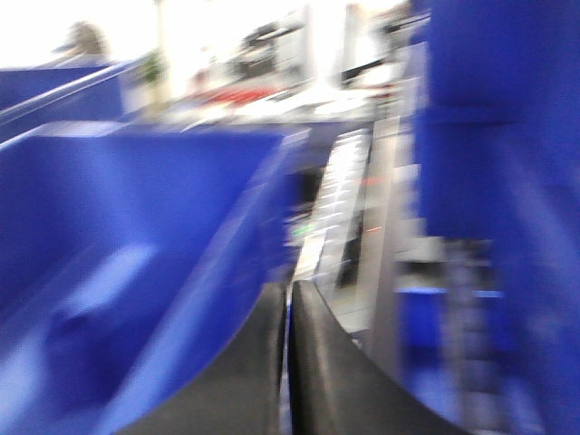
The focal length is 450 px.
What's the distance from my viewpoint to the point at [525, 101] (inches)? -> About 16.5in.
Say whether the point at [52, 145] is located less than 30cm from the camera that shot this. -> no
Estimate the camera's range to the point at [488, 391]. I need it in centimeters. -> Estimated at 39.3cm.
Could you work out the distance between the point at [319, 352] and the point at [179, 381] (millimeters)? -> My estimate is 166mm.
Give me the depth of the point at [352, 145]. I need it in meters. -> The point at [352, 145] sits about 0.918m away.
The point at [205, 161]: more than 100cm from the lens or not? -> no
